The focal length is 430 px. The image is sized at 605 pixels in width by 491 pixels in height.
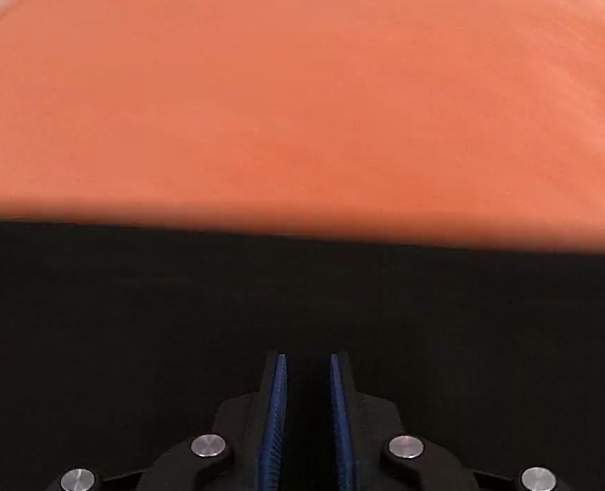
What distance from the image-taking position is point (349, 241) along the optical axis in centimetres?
17.3

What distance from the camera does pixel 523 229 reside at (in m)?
0.162

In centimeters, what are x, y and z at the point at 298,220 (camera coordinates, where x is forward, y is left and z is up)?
(18.3, 0.1, 1.0)

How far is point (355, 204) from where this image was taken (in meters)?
0.184

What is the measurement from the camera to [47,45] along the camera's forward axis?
0.509 metres

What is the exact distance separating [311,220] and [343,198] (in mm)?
18

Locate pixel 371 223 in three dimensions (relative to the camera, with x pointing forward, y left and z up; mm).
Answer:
(176, -28, 9)

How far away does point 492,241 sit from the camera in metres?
0.161

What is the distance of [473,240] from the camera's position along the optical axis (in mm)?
163

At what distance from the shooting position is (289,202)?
191 millimetres

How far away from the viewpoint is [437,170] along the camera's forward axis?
19.1cm
